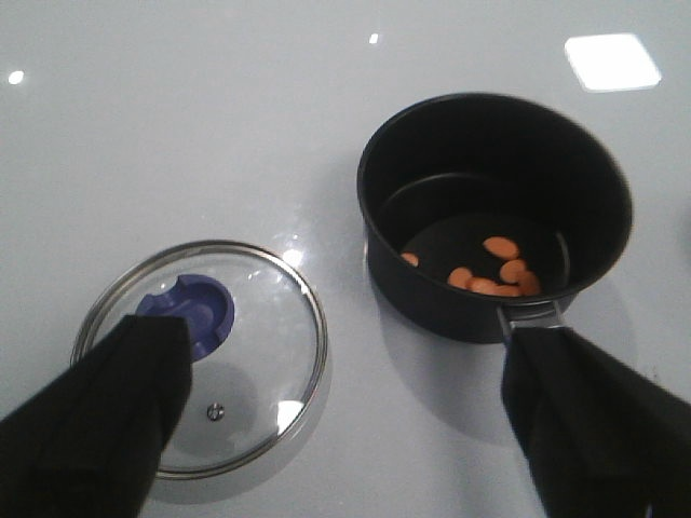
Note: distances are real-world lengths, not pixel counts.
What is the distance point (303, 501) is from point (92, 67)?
0.452 metres

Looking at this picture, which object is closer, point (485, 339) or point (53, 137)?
point (485, 339)

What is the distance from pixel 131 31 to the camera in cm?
56.4

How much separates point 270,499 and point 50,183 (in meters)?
0.318

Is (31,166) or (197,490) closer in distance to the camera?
(197,490)

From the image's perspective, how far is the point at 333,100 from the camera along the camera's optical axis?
502 millimetres

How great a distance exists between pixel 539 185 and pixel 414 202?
3.79 inches

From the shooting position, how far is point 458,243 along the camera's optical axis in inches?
16.15

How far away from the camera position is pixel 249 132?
482 millimetres

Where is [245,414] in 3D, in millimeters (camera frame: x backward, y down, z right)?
(-345, 117, -65)

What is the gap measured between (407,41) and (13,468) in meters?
0.545

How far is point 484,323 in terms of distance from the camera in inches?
12.80

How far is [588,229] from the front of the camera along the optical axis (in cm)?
36.1

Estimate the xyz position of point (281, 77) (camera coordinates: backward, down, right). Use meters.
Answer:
(-0.522, -0.155, -0.064)

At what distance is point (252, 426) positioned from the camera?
1.118 feet

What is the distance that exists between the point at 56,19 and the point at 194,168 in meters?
0.279

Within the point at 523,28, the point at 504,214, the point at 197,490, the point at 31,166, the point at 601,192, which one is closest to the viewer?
the point at 197,490

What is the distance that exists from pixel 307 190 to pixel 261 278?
9.0 cm

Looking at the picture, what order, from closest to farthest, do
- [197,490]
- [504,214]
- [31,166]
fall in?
1. [197,490]
2. [504,214]
3. [31,166]

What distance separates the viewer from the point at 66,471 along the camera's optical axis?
0.222ft

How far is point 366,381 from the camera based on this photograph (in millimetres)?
357

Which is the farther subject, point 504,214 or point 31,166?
point 31,166

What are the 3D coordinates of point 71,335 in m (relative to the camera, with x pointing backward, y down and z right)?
(-0.379, 0.071, -0.195)
